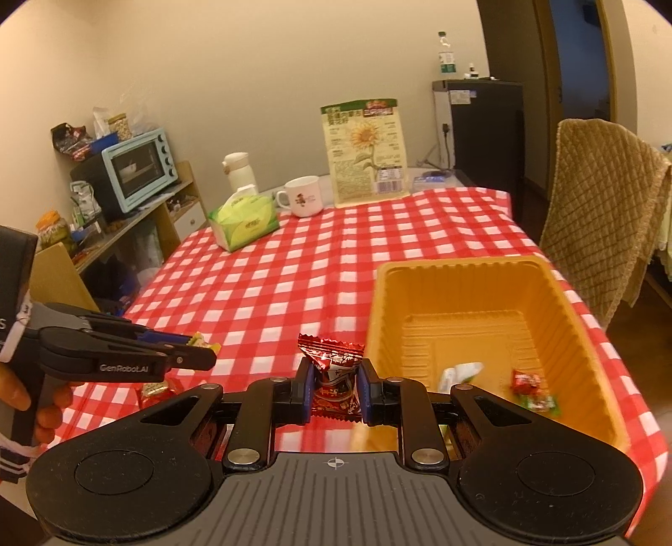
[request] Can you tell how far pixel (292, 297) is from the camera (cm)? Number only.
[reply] 48.3
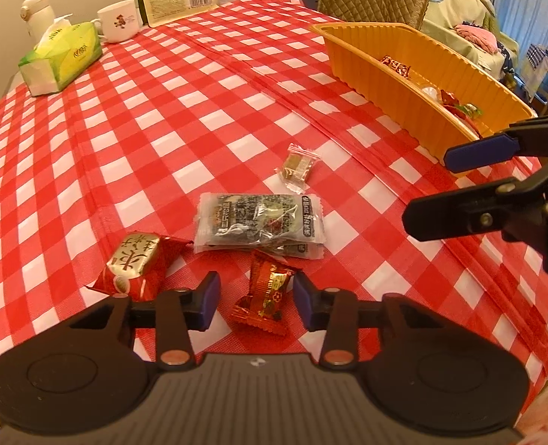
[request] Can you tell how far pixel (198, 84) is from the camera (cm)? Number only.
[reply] 31.0
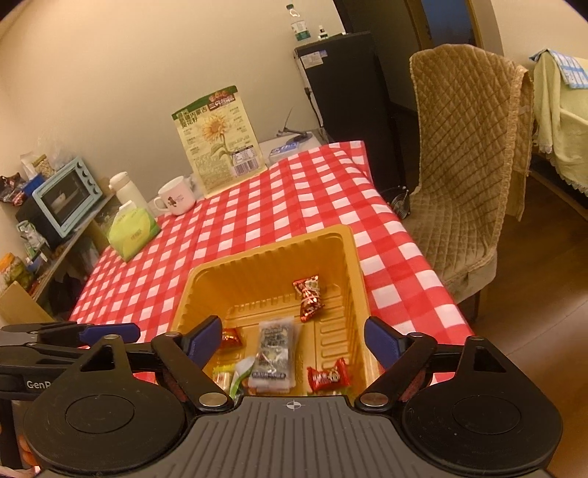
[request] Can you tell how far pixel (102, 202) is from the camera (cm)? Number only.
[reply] 126.4
